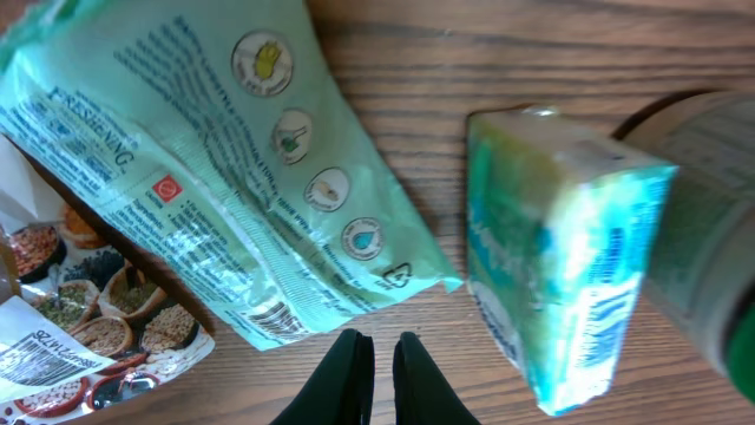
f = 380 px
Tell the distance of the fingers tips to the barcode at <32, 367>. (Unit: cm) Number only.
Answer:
10.0
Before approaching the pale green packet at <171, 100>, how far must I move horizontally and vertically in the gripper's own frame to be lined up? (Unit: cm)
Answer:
left 4.3, then up 5.8
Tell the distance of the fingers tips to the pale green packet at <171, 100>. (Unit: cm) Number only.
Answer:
7.3
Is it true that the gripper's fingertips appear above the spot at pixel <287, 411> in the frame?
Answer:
yes
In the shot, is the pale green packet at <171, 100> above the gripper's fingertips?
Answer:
yes
